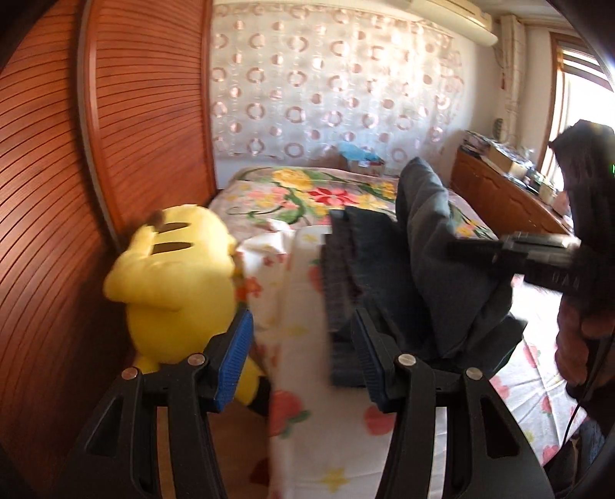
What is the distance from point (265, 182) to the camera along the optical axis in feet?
3.724

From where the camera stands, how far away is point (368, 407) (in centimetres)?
18.6

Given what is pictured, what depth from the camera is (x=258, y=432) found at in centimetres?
31.7

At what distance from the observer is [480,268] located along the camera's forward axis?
5.43 inches

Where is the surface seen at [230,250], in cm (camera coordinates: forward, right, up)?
(59.3, -18.3, 2.1)

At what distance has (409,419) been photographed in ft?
0.158

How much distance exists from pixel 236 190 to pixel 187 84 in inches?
21.53

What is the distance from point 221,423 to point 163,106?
843 millimetres

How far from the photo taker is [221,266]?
49.3 centimetres

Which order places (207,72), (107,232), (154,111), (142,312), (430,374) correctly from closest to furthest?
(430,374)
(142,312)
(107,232)
(154,111)
(207,72)

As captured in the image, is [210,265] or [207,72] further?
[207,72]

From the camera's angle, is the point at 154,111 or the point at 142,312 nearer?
the point at 142,312

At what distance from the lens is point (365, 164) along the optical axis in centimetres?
172.4

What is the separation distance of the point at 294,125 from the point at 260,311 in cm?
169.0

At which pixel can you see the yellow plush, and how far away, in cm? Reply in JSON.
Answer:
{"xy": [173, 284], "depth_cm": 32.3}

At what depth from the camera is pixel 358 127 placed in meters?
1.734

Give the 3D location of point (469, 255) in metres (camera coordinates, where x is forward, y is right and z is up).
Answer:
(0.141, 0.122, 0.003)

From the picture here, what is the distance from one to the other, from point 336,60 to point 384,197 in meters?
1.239
